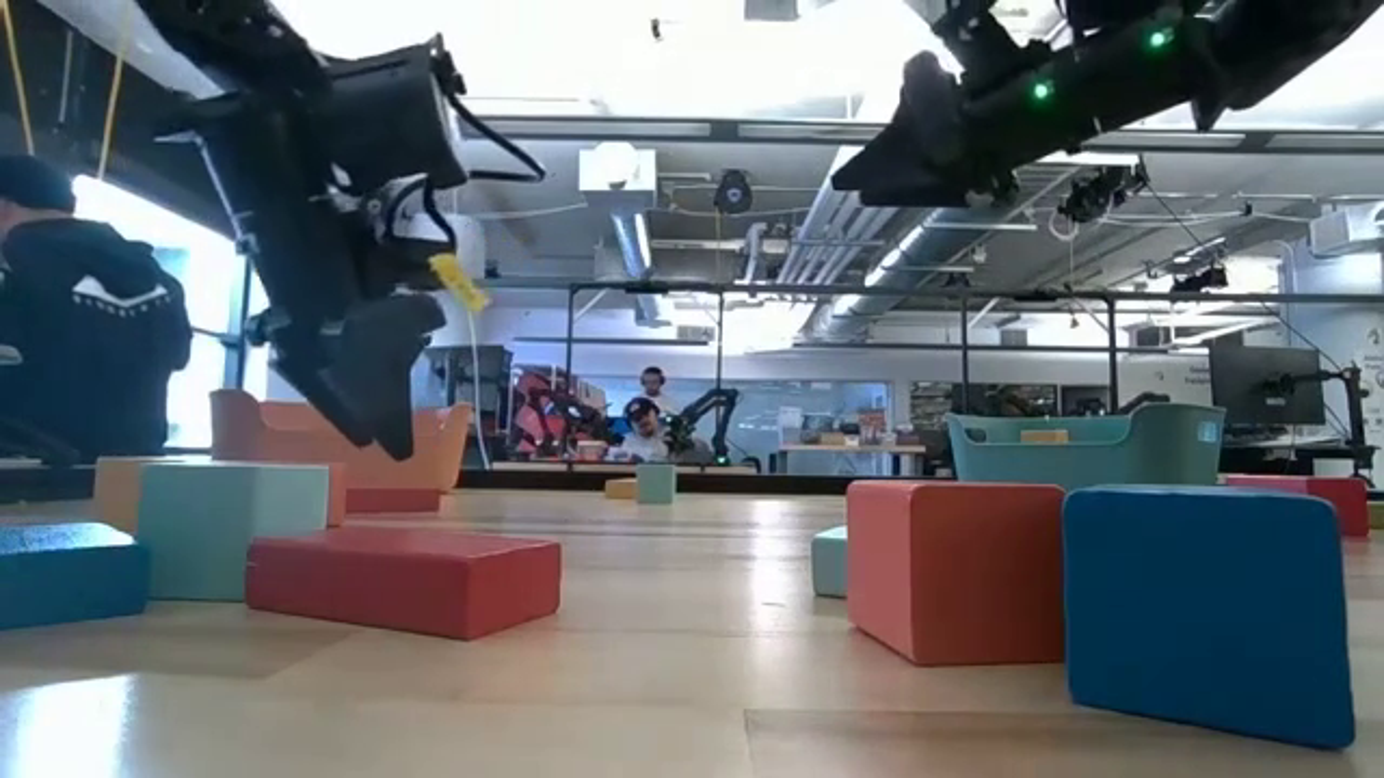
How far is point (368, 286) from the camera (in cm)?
41.2
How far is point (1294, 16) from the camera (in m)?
0.364
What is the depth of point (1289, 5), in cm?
36.4
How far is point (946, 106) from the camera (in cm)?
37.8
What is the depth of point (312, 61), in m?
0.372
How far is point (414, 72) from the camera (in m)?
0.372
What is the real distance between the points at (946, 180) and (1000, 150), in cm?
6.7
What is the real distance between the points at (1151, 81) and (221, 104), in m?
0.494
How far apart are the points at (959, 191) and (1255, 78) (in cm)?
16.6
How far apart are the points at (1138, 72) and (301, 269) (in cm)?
47.0
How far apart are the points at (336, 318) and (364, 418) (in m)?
0.078
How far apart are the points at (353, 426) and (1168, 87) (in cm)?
52.5
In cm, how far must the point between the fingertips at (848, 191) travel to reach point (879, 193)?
2.7
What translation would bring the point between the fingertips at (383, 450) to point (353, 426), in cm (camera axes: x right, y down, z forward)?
-2.5, -1.5, 1.2
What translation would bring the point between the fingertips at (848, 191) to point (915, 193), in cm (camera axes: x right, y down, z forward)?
4.8, 0.2, 0.0
